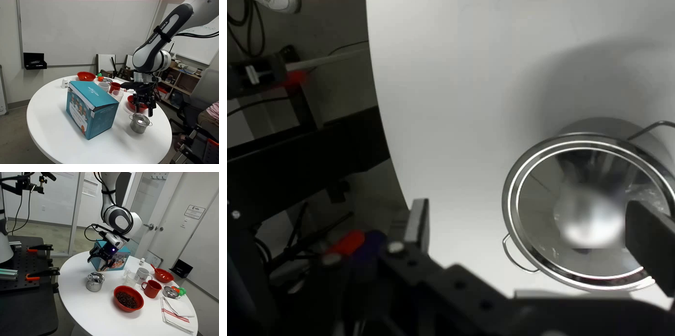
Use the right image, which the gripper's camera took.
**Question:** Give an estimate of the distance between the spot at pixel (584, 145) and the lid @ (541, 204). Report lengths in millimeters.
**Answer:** 44 millimeters

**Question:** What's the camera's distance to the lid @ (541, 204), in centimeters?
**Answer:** 20.6 centimeters

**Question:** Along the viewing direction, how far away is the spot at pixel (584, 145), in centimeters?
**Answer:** 18.1 centimeters

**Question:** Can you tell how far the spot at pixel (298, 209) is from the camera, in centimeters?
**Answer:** 164.2 centimeters

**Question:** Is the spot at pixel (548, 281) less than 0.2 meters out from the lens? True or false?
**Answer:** false

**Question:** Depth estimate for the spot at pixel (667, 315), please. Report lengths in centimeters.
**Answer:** 7.8 centimeters

